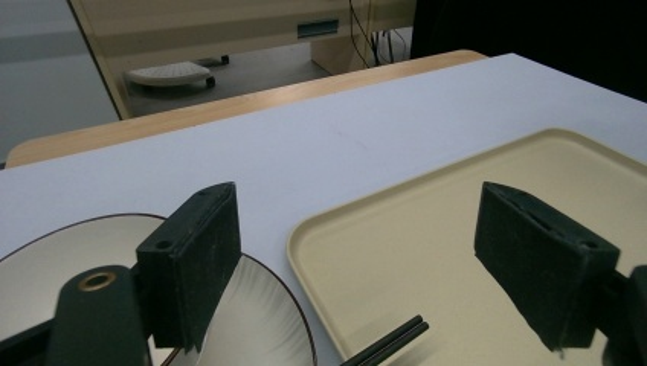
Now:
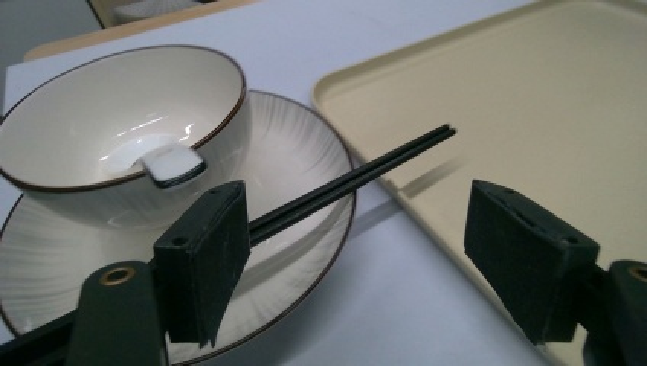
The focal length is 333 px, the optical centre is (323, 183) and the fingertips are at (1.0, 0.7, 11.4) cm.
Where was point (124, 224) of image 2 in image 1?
out of view
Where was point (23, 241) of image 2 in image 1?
out of view
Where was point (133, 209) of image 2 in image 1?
out of view
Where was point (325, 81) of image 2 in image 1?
[304, 227]
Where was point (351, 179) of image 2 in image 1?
out of view
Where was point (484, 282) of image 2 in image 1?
out of view
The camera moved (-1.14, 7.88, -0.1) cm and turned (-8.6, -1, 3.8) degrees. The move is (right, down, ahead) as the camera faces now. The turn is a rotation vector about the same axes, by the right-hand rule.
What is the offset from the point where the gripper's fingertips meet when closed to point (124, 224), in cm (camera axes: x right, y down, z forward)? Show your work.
Match in image 1: out of view, so can't triangulate
Depth by eye: about 14.8 cm
Right of the camera: about -9.0 cm
Down from the camera: about 1.9 cm
From the fingertips = (right, down, depth) - fingertips = (-9.0, 1.9, 14.8) - (1.0, 0.7, 11.4) = (-10.0, 1.2, 3.4) cm
Between the fingers? no
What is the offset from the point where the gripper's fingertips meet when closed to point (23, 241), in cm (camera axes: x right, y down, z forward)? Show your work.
Match in image 1: out of view, so can't triangulate
Depth by eye: about 16.8 cm
Right of the camera: about -15.3 cm
Down from the camera: about 3.0 cm
From the fingertips = (right, down, depth) - fingertips = (-15.3, 3.0, 16.8) - (1.0, 0.7, 11.4) = (-16.3, 2.3, 5.4) cm
Between the fingers? no
